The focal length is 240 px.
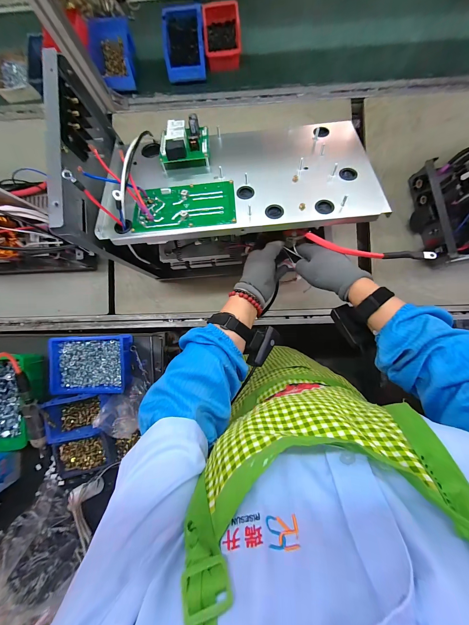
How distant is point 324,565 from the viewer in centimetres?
14.0

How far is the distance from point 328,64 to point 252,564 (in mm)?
1045

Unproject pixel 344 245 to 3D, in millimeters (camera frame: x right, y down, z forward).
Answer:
(318, -196, 691)

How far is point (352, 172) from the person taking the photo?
40.7 centimetres

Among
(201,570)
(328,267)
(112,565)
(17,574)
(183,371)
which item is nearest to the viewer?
(201,570)

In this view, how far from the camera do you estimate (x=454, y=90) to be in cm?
64.6

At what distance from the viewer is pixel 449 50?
0.674m

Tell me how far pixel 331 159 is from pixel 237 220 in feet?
0.715

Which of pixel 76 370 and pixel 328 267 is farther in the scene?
pixel 76 370

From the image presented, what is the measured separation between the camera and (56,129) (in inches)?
12.02

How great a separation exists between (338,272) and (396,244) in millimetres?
420

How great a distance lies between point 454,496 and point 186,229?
0.410m

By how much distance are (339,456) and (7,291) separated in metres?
0.981

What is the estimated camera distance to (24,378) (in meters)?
0.580

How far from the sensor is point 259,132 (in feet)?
2.428

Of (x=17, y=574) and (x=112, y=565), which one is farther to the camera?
(x=17, y=574)

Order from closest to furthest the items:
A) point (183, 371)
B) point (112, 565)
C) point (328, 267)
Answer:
point (112, 565) → point (183, 371) → point (328, 267)

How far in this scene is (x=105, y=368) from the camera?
2.119 feet

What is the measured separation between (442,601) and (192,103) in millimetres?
984

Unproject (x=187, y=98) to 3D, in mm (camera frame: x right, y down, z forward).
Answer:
(-137, -631, 699)

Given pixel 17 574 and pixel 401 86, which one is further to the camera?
pixel 401 86

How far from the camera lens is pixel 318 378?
0.426 meters

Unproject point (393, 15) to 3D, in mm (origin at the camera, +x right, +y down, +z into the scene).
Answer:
(447, -836, 668)
